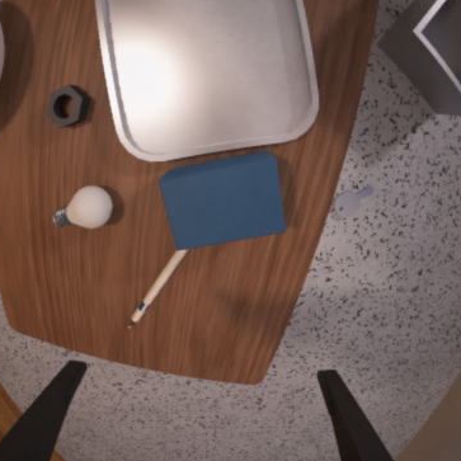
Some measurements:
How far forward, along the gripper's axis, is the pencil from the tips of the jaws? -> 14.8 centimeters
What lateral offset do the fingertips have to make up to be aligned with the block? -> 1.1 centimeters to the right
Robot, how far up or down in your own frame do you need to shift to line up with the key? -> 4.5 centimeters up
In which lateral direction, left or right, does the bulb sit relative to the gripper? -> left
